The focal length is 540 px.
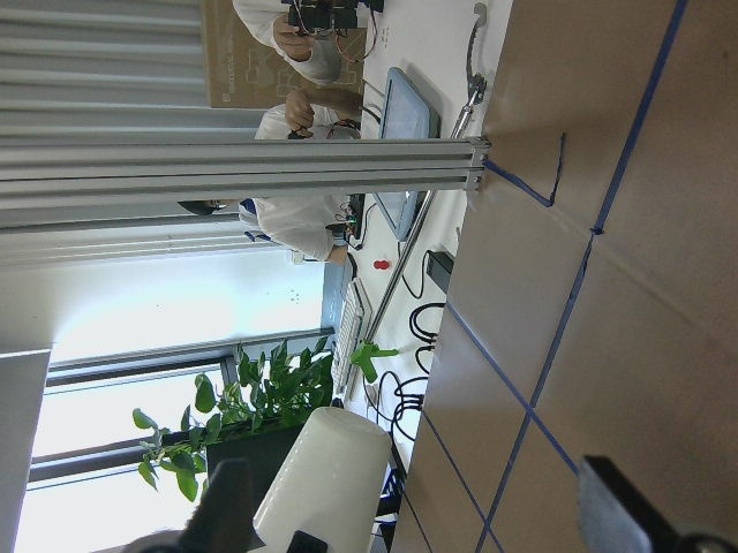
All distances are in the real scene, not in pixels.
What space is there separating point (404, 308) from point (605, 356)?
2.181ft

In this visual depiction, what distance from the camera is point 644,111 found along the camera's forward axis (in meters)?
0.47

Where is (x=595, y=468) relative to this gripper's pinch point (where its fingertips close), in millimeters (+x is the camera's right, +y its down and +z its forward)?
(45, -9, -25)

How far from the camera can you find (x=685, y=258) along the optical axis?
1.450ft

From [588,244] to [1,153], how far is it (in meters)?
0.59

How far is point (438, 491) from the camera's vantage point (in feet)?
3.09

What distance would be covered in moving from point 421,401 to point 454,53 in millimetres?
635

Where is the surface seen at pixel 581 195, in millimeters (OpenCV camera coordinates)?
(215, -83, 548)

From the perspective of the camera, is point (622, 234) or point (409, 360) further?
point (409, 360)

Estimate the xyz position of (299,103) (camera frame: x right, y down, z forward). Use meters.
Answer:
(-0.188, -0.453, 1.399)

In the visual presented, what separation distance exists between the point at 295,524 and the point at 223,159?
0.40 meters

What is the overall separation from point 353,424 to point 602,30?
42.3cm

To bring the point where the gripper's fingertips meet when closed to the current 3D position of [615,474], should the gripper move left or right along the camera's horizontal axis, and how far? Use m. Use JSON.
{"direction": "right", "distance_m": 0.048}

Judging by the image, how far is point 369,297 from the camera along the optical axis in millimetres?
1396

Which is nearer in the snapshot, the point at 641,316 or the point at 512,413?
the point at 641,316

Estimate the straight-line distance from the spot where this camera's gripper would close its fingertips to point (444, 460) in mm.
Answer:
799

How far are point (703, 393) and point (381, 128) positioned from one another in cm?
85.3

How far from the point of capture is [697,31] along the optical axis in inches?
16.24

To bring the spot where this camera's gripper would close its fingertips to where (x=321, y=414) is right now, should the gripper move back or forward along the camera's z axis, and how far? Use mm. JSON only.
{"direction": "forward", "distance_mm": 229}

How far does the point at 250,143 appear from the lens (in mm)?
592

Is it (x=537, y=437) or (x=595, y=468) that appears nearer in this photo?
(x=595, y=468)

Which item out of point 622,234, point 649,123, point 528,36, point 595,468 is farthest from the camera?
point 528,36

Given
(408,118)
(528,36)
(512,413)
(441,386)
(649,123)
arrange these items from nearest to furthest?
(649,123), (528,36), (512,413), (441,386), (408,118)

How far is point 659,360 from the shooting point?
1.562 ft

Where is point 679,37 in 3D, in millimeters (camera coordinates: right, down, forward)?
(247, -192, 426)

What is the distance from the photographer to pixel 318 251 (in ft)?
6.10

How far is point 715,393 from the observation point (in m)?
0.43
